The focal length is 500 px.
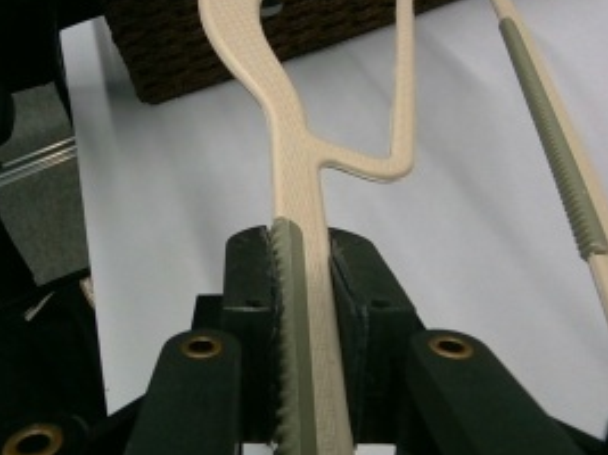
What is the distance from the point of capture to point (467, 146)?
0.331m

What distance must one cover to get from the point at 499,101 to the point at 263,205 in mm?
175

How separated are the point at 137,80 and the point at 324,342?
0.352m

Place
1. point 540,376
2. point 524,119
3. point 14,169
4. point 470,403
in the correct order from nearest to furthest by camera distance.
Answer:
point 470,403, point 540,376, point 524,119, point 14,169

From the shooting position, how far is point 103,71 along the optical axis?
0.446 metres

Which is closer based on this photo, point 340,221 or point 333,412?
point 333,412

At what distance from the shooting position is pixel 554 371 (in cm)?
24.0

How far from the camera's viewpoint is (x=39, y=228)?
1358mm

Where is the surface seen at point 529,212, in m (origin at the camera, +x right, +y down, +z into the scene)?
(0.126, -0.008, 0.294)

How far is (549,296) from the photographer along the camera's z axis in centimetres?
26.3

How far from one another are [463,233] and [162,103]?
0.259 metres

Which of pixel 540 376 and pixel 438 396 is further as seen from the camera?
pixel 540 376

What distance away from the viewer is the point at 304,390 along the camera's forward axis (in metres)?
0.079

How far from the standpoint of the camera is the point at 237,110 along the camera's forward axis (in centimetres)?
38.5

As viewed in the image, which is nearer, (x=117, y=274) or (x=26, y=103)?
(x=117, y=274)

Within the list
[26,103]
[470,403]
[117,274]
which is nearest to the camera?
[470,403]

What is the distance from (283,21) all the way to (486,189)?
196mm

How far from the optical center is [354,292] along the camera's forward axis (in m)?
0.083

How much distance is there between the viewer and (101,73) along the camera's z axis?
446 mm

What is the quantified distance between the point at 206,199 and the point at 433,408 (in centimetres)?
28.5

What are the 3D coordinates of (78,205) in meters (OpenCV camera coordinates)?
(-0.662, -0.064, 1.389)

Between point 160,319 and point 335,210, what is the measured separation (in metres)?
0.126

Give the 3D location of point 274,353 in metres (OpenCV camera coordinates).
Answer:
(-0.005, 0.021, 0.082)
